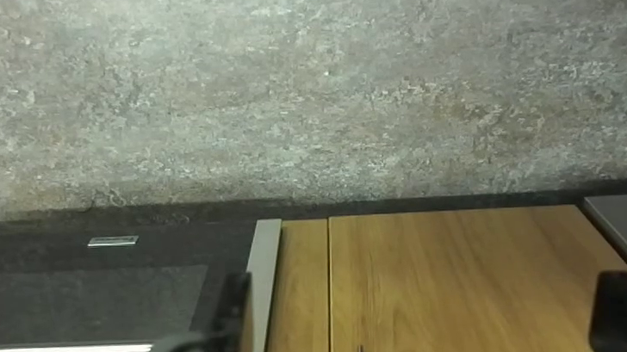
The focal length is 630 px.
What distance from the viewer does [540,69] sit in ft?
3.979

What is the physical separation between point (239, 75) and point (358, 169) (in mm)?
307

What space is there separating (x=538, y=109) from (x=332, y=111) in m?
0.399

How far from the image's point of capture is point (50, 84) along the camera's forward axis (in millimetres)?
1269

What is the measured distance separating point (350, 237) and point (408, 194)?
9.29 inches

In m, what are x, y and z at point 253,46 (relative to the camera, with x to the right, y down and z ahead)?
(-0.115, -0.247, 1.221)

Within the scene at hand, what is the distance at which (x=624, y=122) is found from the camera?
124.7cm

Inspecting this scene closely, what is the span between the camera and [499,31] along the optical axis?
3.901ft

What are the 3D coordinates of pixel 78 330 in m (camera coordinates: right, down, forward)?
(-0.325, 0.215, 0.855)

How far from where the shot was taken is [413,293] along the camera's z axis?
944mm

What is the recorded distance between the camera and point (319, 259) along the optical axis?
3.503 feet

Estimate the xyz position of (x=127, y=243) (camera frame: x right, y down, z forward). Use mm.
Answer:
(-337, 123, 1126)

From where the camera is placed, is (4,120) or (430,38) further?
(4,120)

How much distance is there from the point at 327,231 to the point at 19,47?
2.308ft

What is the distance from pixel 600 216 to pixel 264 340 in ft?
2.093

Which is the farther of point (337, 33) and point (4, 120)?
point (4, 120)

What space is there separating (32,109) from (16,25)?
0.168 m

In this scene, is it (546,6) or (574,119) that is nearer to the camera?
(546,6)

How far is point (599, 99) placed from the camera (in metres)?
1.231

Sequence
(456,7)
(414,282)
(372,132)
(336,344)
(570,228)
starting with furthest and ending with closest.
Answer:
(372,132)
(456,7)
(570,228)
(414,282)
(336,344)

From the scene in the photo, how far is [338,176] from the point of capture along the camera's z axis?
51.79 inches

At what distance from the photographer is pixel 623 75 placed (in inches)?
47.73

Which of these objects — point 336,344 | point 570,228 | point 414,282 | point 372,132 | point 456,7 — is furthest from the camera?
point 372,132
